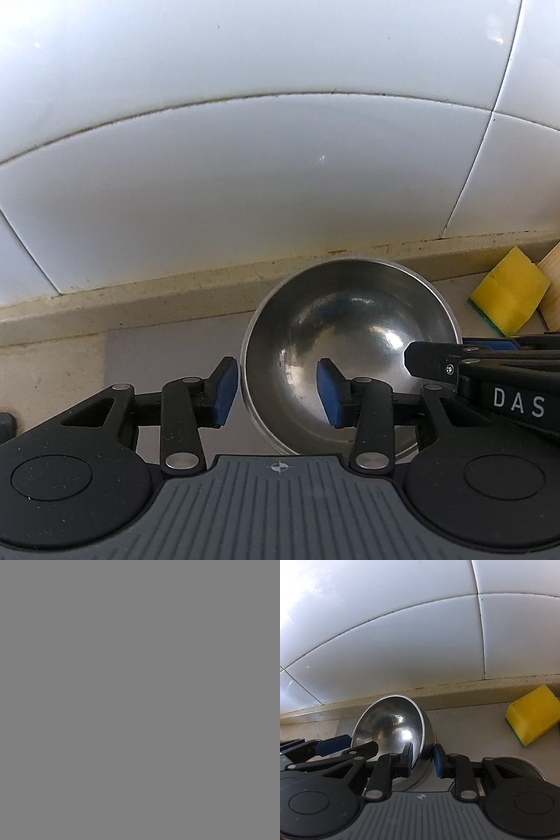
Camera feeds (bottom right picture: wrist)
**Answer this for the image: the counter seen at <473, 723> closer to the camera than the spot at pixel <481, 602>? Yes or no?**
No

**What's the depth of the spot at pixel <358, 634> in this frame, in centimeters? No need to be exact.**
17

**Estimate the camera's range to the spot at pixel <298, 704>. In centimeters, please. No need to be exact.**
32

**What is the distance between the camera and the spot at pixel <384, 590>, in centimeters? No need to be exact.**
12

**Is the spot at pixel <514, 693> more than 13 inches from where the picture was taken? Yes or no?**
No

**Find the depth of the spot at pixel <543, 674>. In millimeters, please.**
183

